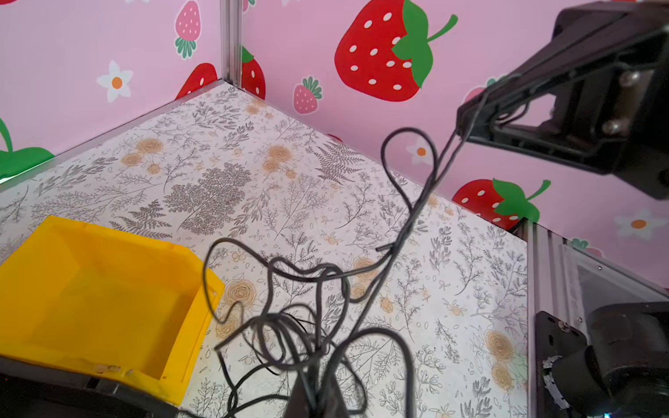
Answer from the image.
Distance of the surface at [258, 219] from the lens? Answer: 446 mm
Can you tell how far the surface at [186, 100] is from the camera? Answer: 601 mm
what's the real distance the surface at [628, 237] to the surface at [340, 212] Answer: 524 mm
